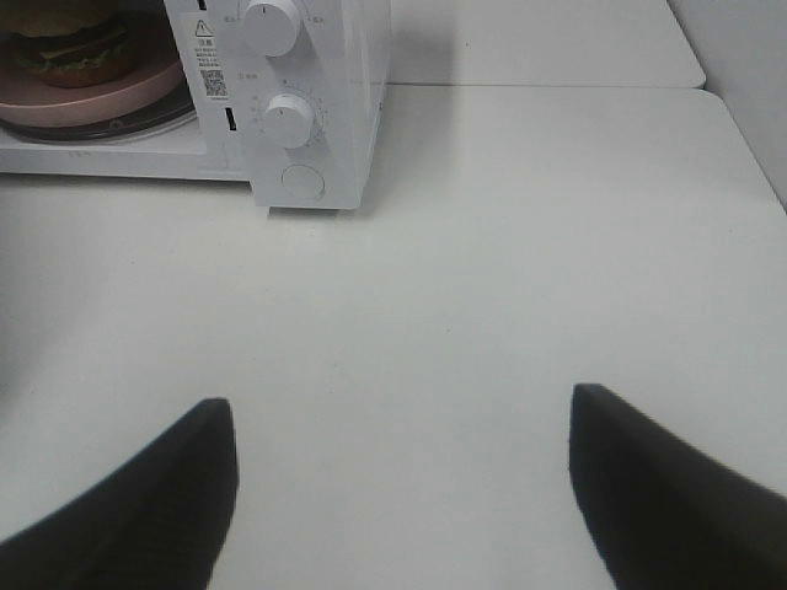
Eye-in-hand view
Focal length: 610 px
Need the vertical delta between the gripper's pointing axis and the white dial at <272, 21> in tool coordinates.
81 mm up relative to the gripper axis.
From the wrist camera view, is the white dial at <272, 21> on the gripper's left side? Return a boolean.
True
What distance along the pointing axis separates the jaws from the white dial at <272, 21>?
I'd say 329 mm.
